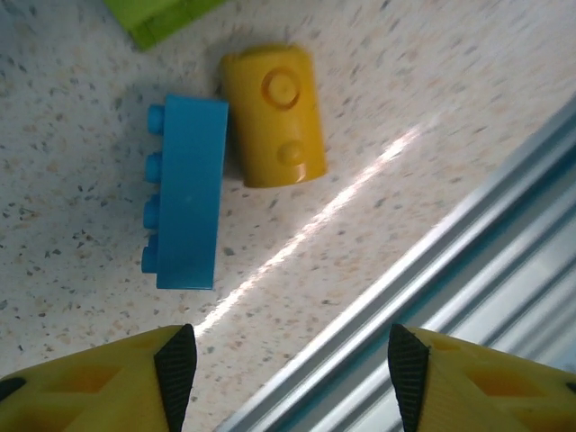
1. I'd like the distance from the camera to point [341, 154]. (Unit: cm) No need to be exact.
16
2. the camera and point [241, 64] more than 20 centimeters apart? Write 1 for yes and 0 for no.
0
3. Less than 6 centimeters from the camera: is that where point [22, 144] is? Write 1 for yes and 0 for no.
0
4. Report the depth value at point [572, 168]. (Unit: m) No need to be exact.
0.19
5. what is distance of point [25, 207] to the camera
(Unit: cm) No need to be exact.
13
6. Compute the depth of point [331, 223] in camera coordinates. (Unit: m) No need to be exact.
0.16
